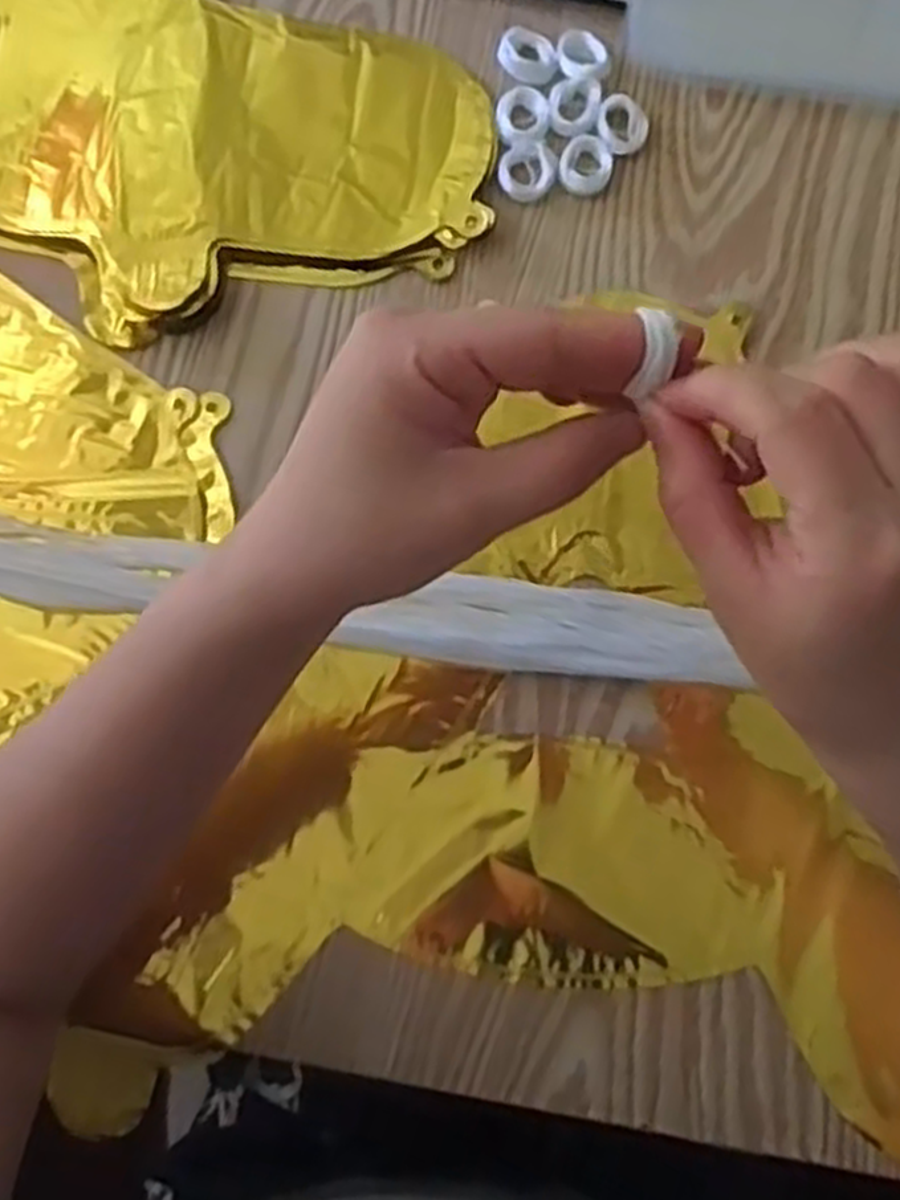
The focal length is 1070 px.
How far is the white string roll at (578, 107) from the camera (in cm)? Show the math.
Edge pixels: (567, 78), (567, 139)
True span ≈ 2.7 cm
Span in the image = 139 − 78 = 61 px
Depth = focal length × true span / span in the image = 1070 × 2.7 / 61 = 47.4 cm
